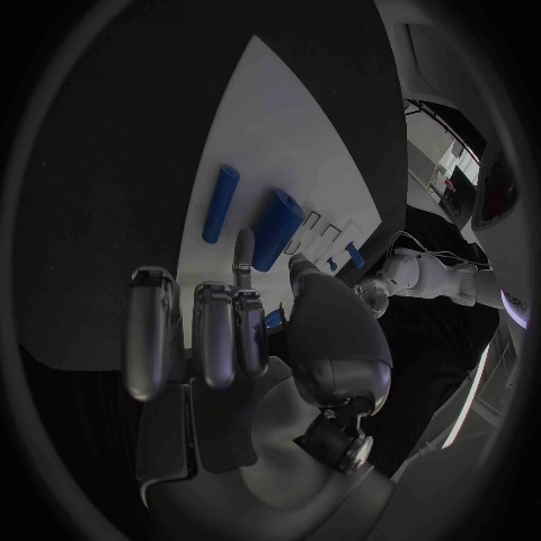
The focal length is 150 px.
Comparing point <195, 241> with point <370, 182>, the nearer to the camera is point <195, 241>.
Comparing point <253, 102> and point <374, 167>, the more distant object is point <374, 167>.
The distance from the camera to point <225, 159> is 3 inches.
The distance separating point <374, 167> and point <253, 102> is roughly 7 inches.
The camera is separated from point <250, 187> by 4 inches.
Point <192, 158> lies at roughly 3 inches from the camera.
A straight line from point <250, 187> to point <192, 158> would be 2 inches long.
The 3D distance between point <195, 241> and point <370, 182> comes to 9 inches.
